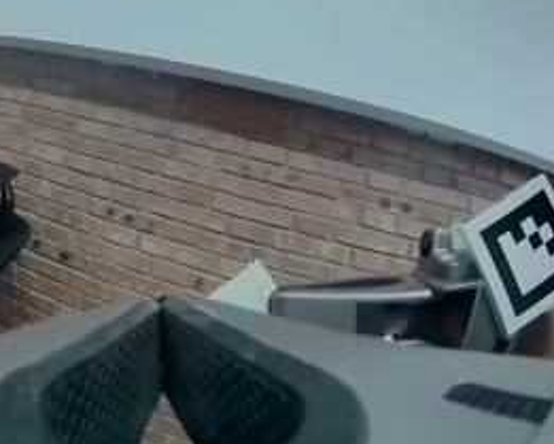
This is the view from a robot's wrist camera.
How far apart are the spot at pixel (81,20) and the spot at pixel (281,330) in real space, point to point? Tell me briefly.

roughly 40.6 inches

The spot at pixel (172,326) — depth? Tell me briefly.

About 4.1 inches.

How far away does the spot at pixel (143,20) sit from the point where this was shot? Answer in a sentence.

The spot at pixel (143,20) sits about 29.0 inches away.

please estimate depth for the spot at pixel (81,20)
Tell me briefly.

27.6 inches.

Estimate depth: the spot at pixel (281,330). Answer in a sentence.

The depth is 3.8 inches.

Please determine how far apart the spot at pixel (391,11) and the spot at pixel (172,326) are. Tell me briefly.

approx 42.1 inches

